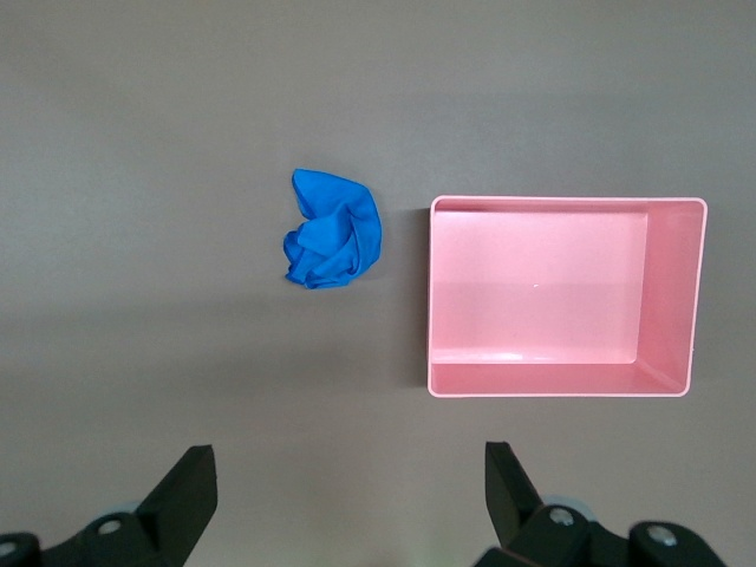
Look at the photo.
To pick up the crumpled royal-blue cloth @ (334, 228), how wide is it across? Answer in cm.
Approx. 11.1 centimetres
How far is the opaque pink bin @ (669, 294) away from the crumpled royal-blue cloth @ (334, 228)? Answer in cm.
Approx. 44.3 centimetres
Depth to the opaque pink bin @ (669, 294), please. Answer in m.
Approx. 0.590 metres
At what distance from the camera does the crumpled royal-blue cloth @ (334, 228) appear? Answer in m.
Approx. 0.594 metres
